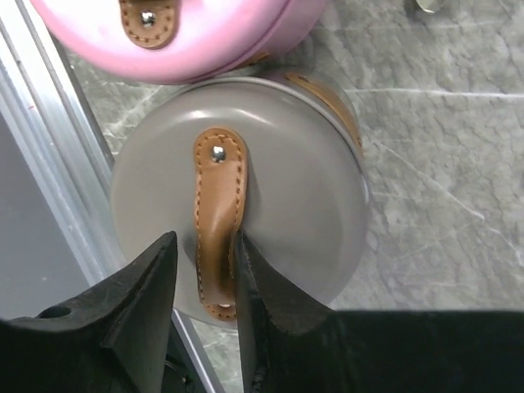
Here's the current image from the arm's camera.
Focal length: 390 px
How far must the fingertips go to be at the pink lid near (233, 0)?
3.3 in
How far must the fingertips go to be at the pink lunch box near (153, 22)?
3.1 in
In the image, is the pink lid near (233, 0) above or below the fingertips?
above
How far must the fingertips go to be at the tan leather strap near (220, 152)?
1.5 in
